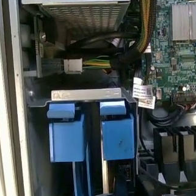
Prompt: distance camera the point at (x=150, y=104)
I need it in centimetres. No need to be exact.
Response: 23 cm

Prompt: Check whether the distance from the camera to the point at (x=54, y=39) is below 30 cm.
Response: Yes

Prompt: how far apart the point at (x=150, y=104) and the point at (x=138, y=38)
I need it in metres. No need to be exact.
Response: 0.06 m

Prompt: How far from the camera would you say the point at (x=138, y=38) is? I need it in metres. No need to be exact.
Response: 0.21 m

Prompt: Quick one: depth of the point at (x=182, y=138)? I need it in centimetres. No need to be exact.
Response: 22 cm

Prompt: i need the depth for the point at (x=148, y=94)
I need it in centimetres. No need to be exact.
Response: 23 cm

